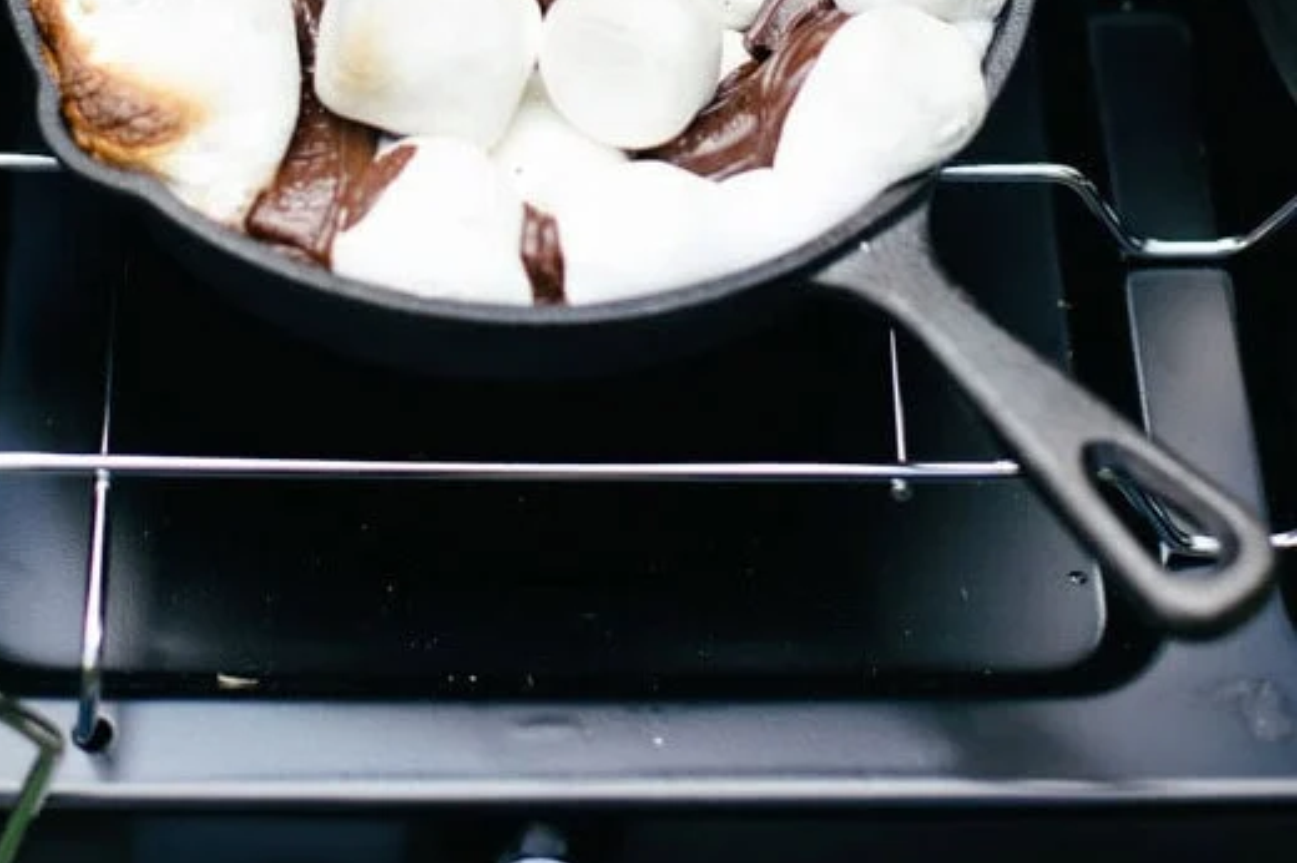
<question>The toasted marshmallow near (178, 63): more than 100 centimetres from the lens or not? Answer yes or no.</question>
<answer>no</answer>
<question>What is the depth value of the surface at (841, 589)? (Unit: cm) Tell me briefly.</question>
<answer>The surface at (841, 589) lies at roughly 76.6 centimetres from the camera.</answer>
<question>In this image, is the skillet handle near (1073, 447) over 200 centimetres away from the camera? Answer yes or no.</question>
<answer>no</answer>
